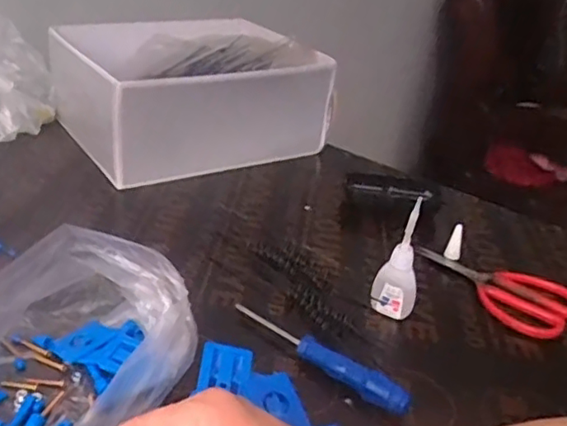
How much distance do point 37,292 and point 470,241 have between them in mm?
423

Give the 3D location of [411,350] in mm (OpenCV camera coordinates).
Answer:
(100, 108, 478)

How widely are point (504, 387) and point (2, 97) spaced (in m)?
0.648

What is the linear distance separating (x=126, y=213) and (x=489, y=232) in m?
0.384

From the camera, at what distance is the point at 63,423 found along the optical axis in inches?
14.52

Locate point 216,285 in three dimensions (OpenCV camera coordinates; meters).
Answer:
(-0.059, 0.064, 0.525)

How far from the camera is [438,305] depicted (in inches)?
21.07

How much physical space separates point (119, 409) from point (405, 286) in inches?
9.71

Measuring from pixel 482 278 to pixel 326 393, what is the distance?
21.6 cm

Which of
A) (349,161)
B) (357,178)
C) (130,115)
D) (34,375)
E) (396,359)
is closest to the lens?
(34,375)

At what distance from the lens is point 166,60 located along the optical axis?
0.812 metres

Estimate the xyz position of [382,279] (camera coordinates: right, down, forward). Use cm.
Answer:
(8.1, 5.4, 49.7)

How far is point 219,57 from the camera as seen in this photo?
2.588ft

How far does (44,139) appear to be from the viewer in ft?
2.509

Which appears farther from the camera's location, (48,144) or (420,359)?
(48,144)

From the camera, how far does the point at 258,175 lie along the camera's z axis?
2.382ft

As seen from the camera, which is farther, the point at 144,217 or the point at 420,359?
the point at 144,217

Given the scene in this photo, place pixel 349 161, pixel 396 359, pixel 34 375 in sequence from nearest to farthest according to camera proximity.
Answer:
pixel 34 375
pixel 396 359
pixel 349 161

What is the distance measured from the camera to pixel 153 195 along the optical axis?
64.2 centimetres

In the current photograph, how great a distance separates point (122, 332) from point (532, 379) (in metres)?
0.314

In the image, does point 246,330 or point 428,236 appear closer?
point 246,330

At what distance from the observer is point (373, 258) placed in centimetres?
59.6

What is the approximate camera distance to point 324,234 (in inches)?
24.48
